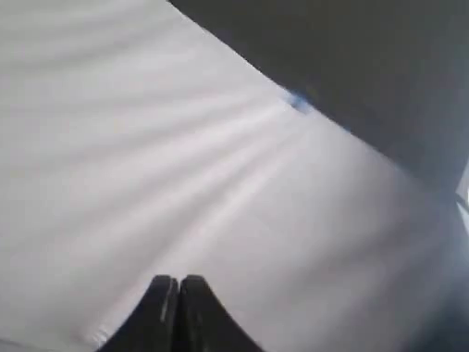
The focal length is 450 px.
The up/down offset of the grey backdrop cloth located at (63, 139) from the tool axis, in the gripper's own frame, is 0.042m down.
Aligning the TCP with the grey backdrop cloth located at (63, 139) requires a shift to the left.
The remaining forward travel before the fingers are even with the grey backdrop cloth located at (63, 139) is 0.425m.
